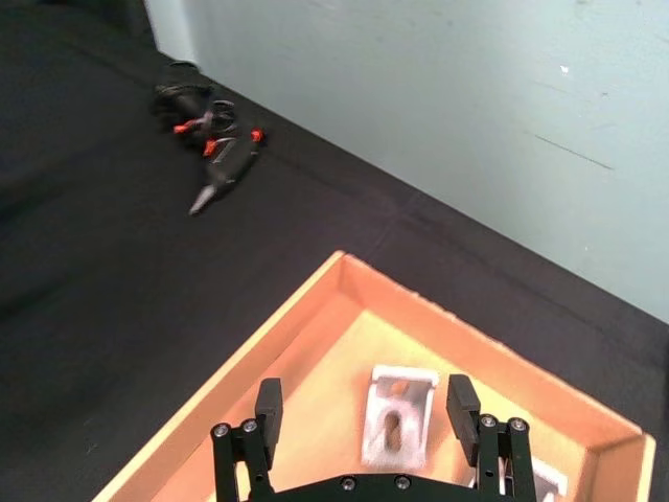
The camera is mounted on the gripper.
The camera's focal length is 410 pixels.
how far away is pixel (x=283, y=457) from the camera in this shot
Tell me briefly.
In this image, the depth of pixel (x=283, y=457) is roughly 0.222 m.

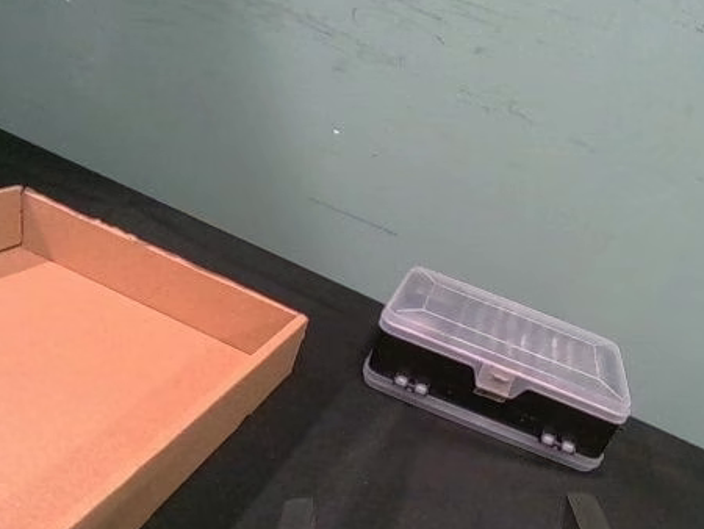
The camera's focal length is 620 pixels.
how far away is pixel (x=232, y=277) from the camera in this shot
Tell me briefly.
In this image, the depth of pixel (x=232, y=277) is roughly 0.448 m.

